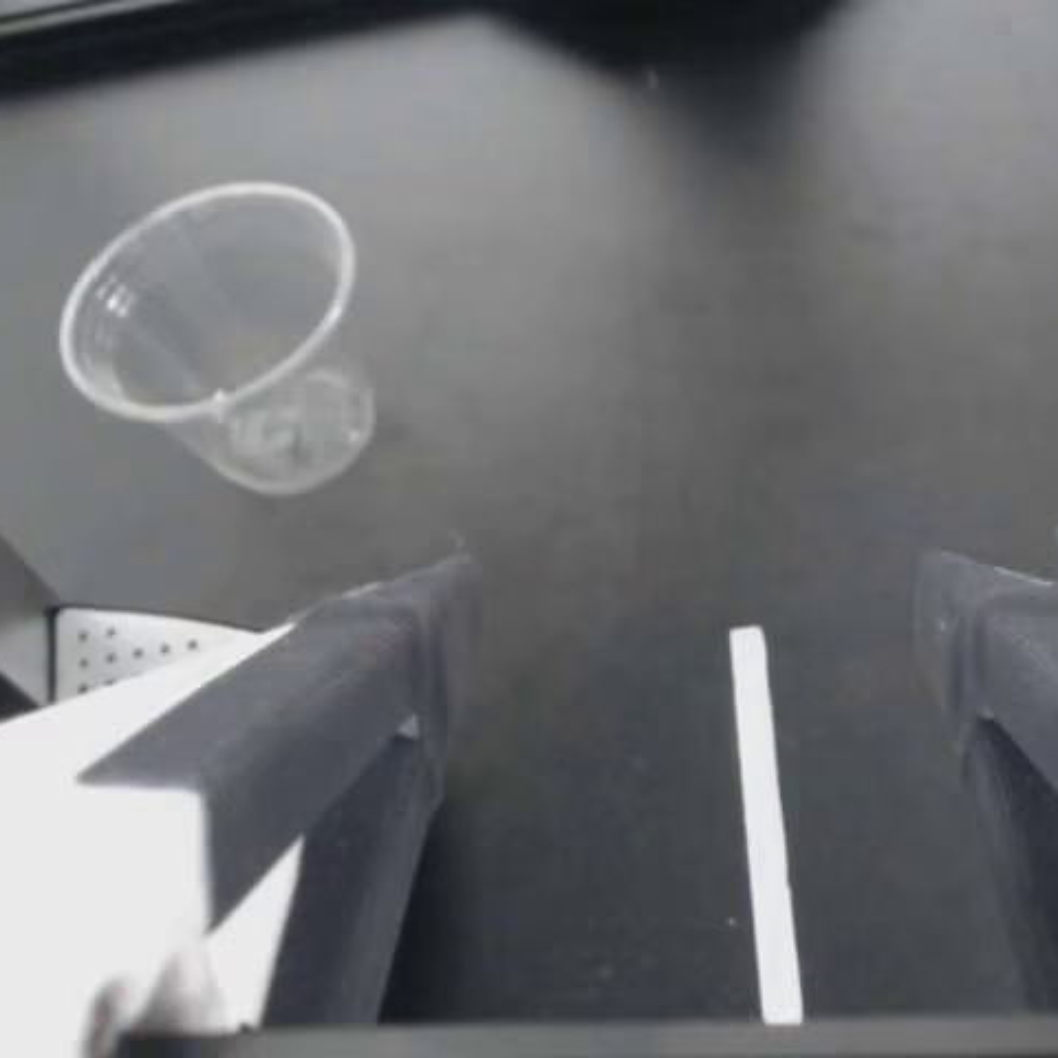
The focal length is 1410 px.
<question>How wide must the gripper open to fit around the cup at x=219, y=333 in inches?</question>
<answer>3.2</answer>
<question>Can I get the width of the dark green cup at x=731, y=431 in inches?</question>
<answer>no dark green cup visible</answer>
